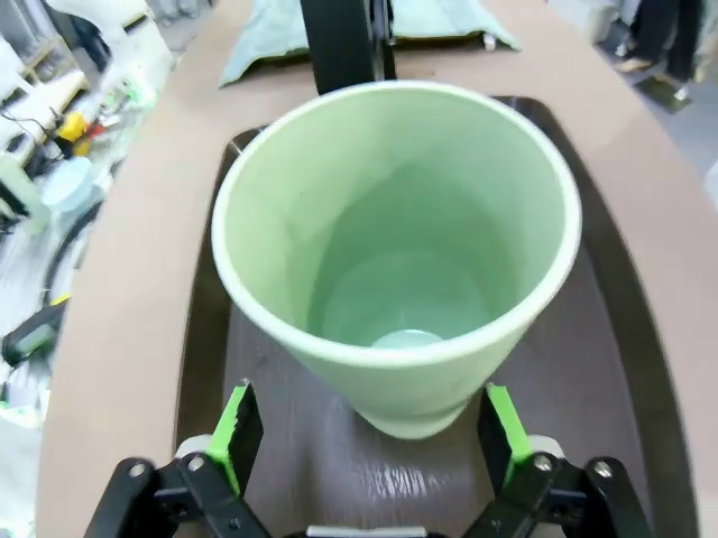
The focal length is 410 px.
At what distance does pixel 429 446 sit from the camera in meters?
0.21

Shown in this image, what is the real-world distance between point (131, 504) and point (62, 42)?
12.500 feet

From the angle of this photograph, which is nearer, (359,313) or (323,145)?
(323,145)

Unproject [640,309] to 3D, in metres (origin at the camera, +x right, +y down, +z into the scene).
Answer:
(0.167, 0.019, 0.207)

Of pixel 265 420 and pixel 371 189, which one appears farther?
pixel 265 420

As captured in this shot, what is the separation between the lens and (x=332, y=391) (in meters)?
0.23

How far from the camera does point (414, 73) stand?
0.39 m

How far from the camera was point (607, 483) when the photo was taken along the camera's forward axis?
7.7 centimetres

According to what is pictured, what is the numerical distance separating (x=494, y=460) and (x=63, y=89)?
127.2 centimetres

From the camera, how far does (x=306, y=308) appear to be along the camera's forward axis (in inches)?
5.63

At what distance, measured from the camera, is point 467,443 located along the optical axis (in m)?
0.20

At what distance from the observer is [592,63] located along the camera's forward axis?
380mm

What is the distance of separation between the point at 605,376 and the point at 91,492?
348 millimetres

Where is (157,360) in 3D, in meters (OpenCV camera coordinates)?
(-0.147, 0.058, 0.261)

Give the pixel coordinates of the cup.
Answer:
(398, 258)

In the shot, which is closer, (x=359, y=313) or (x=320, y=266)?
(x=320, y=266)

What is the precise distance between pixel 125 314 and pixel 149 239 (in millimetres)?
74

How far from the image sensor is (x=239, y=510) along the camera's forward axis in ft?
0.24
